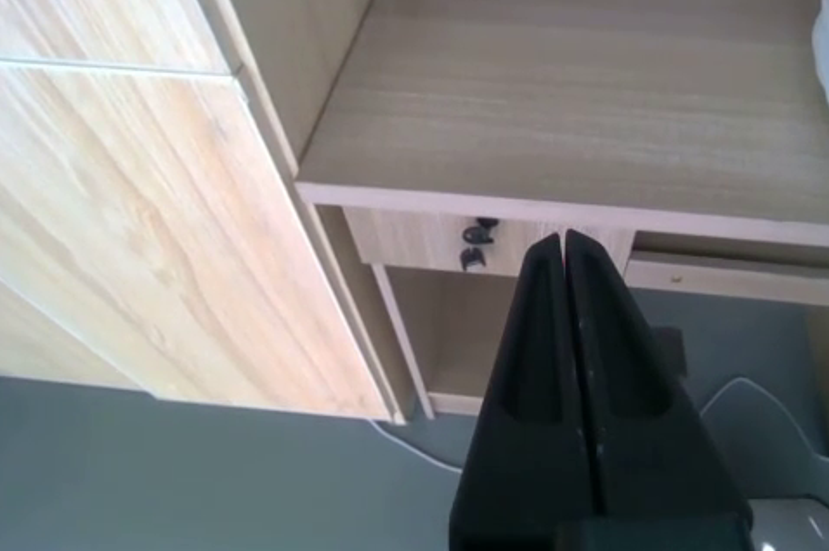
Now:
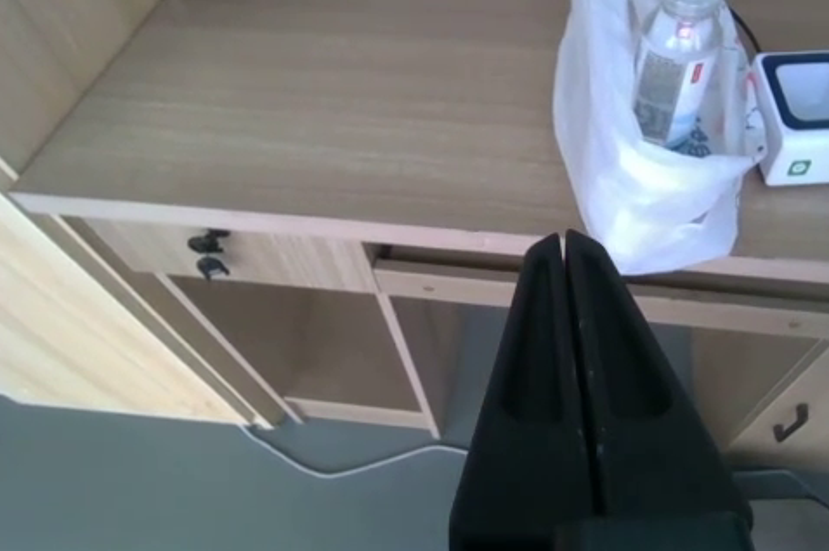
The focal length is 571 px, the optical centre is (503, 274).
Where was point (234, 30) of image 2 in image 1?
[463, 21]
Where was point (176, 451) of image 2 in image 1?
[308, 448]
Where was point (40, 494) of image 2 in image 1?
[178, 491]
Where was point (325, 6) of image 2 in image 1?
out of view
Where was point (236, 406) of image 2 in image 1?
[387, 401]
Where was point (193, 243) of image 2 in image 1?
[468, 233]
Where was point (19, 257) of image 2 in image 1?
[259, 250]
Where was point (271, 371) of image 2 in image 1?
[424, 366]
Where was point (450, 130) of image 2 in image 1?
[719, 122]
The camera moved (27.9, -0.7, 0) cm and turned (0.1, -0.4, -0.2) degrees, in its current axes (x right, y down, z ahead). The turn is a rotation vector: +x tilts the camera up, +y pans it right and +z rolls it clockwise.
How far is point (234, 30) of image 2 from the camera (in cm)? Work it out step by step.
Match in image 1: (463, 21)
Lens distortion: small
Corrected for the turn = (463, 21) rotated by (-0.1, 0.4, 0.2) degrees = (468, 22)
Disparity in x = 468 − 234 = 234 px
Pixels from centre = 468 − 503 = -35 px
Depth = (focal length × move right − pixels from centre × move ahead) / disparity = (571 × 27.9 − (-35) × 0) / 234 = (15930.9 − 0) / 234 = 15930.9 / 234 = 68.1 cm
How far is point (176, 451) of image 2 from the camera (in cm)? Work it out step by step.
Match in image 1: (308, 448)
Lens distortion: small
Corrected for the turn = (308, 448) rotated by (-0.1, 0.4, 0.2) degrees = (312, 448)
Disparity in x = 312 − 176 = 136 px
Pixels from centre = 312 − 503 = -191 px
Depth = (focal length × move right − pixels from centre × move ahead) / disparity = (571 × 27.9 − (-191) × 0) / 136 = (15930.9 − 0) / 136 = 15930.9 / 136 = 117.1 cm
